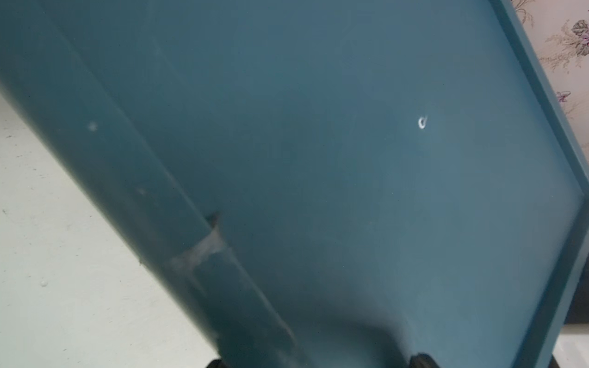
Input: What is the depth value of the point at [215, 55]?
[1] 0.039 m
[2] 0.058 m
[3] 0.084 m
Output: 3
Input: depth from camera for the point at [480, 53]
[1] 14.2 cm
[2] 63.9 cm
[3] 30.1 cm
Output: 1
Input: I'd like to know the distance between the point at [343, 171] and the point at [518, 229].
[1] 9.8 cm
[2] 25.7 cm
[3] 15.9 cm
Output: 1
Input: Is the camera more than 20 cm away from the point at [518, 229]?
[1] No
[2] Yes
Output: 1
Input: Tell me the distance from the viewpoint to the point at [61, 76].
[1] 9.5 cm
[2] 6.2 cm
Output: 2
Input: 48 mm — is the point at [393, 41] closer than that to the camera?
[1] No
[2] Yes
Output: 1
